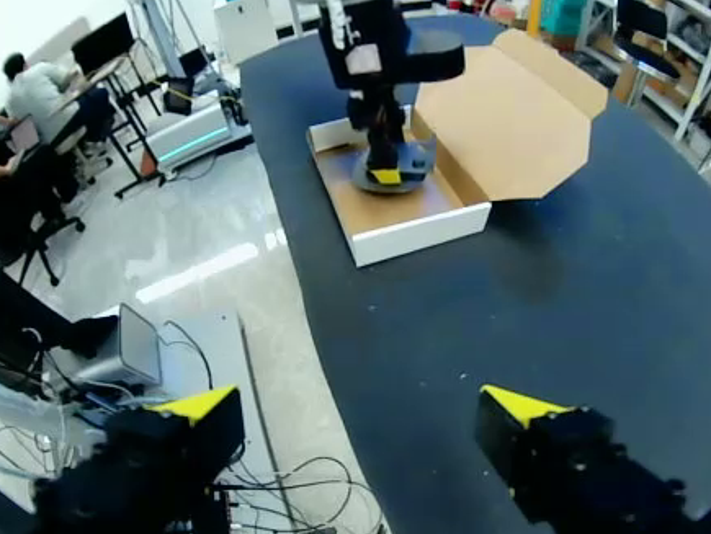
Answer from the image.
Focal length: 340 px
Measured from the camera, the spot at pixel (195, 325) is 42 inches away.
The actual distance between the spot at pixel (638, 299) and the spot at pixel (234, 116) is close to 76 inches.
Out of the spot at pixel (613, 182) and the spot at pixel (638, 299), closest to the camera is the spot at pixel (638, 299).
The spot at pixel (424, 417) appears at a camera distance of 10 inches.
The image puts the spot at pixel (520, 43) at a depth of 12 inches.
The actual distance between the spot at pixel (424, 417) and the spot at pixel (195, 325) is close to 40 inches.
